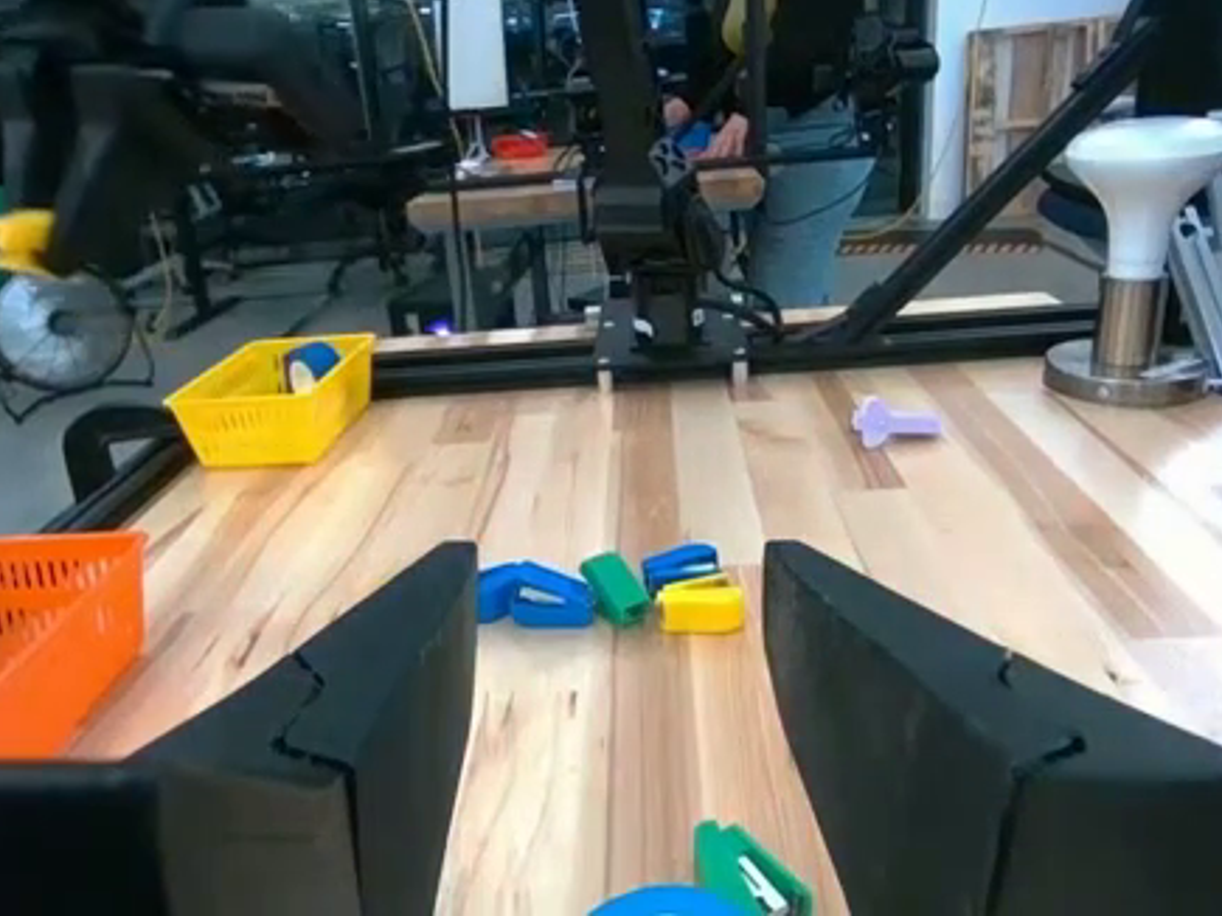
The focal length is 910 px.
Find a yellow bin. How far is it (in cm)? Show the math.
Pixel: (259, 425)
Opposite edges: (170, 409), (369, 396)
Size in pixels = √((369 - 170)² + (409 - 396)²) = 199 px
Real size ≈ 15.3 cm
Depth = focal length · real size / size in pixels = 910 · 15.3 / 199 = 70.0 cm
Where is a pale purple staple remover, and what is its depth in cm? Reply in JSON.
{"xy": [883, 425], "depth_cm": 59.8}
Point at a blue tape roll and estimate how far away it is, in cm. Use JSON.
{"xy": [316, 358], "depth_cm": 71.8}
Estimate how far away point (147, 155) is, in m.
0.349
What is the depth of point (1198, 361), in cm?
60.7
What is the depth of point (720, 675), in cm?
38.5
